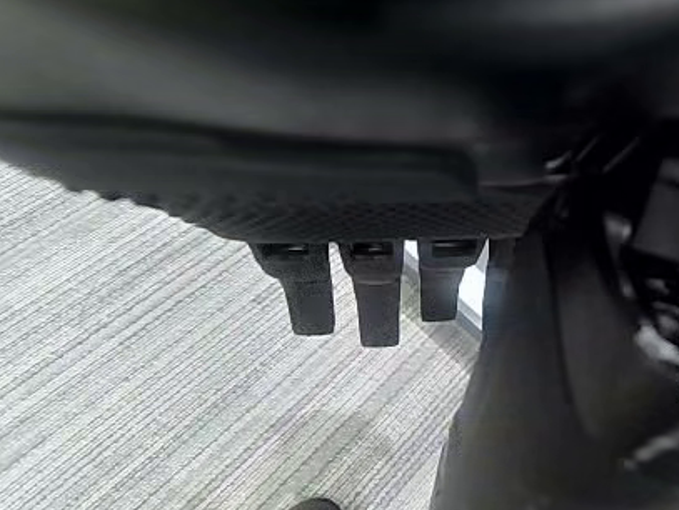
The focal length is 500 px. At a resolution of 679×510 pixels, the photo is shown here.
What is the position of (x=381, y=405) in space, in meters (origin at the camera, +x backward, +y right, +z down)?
(-0.605, 0.050, 0.185)

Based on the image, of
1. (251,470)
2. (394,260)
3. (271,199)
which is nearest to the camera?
(271,199)

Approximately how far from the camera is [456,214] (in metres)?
0.078

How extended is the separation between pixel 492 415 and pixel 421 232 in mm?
33

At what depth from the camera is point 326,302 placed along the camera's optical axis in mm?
149

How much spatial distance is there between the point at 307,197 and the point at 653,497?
6.0cm

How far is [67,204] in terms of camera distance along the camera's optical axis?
0.701 meters

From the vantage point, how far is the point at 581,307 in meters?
0.059

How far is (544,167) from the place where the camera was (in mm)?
61

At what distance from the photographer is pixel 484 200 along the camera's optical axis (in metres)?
0.071

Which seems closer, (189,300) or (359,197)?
(359,197)

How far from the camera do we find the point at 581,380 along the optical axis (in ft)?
0.193

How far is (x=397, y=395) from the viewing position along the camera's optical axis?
0.609 metres

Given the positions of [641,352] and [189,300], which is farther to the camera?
[189,300]

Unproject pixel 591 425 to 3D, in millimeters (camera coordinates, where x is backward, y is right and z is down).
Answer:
(-58, 32, 22)

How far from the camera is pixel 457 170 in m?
0.063

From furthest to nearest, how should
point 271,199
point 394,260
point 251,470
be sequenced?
point 251,470 > point 394,260 > point 271,199

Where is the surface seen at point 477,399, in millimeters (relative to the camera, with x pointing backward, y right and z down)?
(-83, 24, 25)

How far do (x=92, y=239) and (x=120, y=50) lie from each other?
684mm

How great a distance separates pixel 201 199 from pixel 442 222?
0.118 ft

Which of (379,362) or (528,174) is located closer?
(528,174)

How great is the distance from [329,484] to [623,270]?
57.6 cm

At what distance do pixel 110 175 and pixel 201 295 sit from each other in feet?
1.990
